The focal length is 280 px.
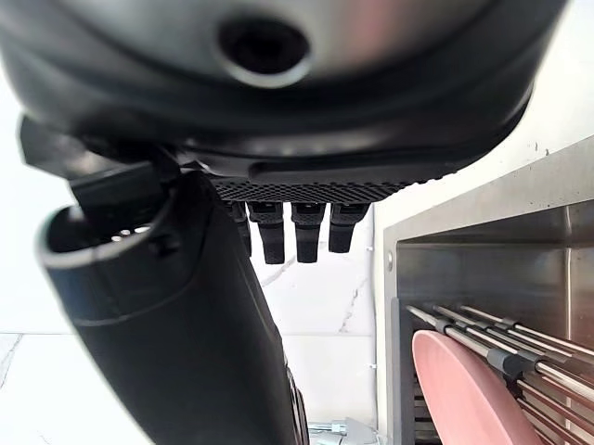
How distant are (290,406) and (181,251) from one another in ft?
0.214

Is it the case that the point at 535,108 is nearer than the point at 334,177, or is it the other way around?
the point at 334,177

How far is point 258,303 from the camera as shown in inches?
2.91

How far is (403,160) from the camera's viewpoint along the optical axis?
6.4cm

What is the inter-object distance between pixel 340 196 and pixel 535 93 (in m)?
0.159

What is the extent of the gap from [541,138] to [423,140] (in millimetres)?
160

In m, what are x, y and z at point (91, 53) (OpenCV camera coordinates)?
(-0.030, -0.027, 0.041)

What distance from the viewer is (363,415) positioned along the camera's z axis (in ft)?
1.807

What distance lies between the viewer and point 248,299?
0.069 metres

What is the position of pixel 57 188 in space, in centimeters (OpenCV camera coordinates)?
(-44.7, -8.3, 52.0)

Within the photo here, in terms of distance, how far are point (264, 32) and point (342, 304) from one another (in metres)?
0.535

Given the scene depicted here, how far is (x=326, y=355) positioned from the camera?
0.552m

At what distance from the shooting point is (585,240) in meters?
0.247

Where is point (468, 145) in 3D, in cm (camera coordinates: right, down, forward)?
(3.9, -2.0, 6.3)

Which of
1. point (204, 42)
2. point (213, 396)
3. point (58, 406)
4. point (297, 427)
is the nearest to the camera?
point (204, 42)

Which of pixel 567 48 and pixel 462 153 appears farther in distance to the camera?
pixel 567 48

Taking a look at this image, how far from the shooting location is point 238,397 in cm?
6.8

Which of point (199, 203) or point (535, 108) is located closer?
point (199, 203)

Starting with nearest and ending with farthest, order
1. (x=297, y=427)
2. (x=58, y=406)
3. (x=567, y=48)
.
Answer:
1. (x=297, y=427)
2. (x=567, y=48)
3. (x=58, y=406)

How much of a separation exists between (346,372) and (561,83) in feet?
1.764

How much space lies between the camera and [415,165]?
0.066 m

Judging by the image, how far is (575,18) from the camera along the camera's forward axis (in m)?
0.135

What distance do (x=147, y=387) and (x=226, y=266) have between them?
30 millimetres
